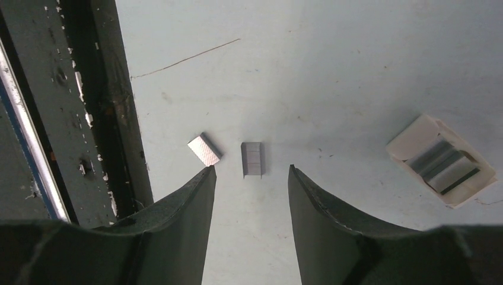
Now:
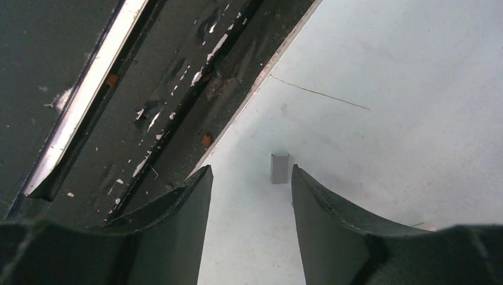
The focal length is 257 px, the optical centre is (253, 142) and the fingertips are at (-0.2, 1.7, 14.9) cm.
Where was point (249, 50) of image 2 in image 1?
[116, 66]
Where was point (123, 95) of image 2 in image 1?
[62, 162]
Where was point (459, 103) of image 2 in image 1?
out of view
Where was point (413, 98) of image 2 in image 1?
out of view
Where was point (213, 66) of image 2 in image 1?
[102, 99]
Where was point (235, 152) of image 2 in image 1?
[162, 157]
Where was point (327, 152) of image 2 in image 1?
[236, 108]
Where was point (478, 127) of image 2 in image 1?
out of view
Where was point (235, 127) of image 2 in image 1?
[145, 137]
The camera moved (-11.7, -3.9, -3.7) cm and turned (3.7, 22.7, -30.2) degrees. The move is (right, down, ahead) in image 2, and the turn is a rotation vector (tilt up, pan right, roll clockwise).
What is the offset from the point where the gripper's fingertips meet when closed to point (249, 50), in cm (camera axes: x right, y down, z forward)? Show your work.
Same point in image 1: (116, 66)
Lens distortion: small
Corrected for the turn = (116, 66) rotated by (-3.7, -22.7, 30.2) degrees = (35, -43)
Disparity in x = 35 - 249 = -214 px
Pixels from centre = 35 - 253 = -218 px
Depth = (focal length * move right - pixels from centre * move ahead) / disparity = (257 * (-11.7) - (-218) * (-3.7)) / (-214) = (-3006.9 - 806.6) / (-214) = -3813.5 / (-214) = 17.8 cm
Right of the camera = (x - centre x) * depth / focal length = (249 - 253) * 17.8 / 257 = -0.3 cm
Down from the camera = (y - centre y) * depth / focal length = (50 - 142) * 17.8 / 257 = -6.4 cm
From the fingertips = (right, down, depth) - fingertips = (-0.3, -6.4, 17.8) - (-0.2, 1.7, 14.9) = (-0.1, -8.1, 2.9) cm
Between the fingers? no
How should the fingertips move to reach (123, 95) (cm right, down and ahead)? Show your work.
Same point in image 1: (62, 162)
Lens distortion: small
Corrected for the turn = (62, 162) rotated by (-3.7, -22.7, 30.2) degrees = (-147, 5)
Disparity in x = -147 - 123 = -270 px
Pixels from centre = -147 - 253 = -400 px
Depth = (focal length * move right - pixels from centre * move ahead) / disparity = (257 * (-11.7) - (-400) * (-3.7)) / (-270) = (-3006.9 - 1480) / (-270) = -4486.9 / (-270) = 16.6 cm
Right of the camera = (x - centre x) * depth / focal length = (123 - 253) * 16.6 / 257 = -8.4 cm
Down from the camera = (y - centre y) * depth / focal length = (95 - 142) * 16.6 / 257 = -3.0 cm
From the fingertips = (right, down, depth) - fingertips = (-8.4, -3.0, 16.6) - (-0.2, 1.7, 14.9) = (-8.2, -4.7, 1.7) cm
Between the fingers? no
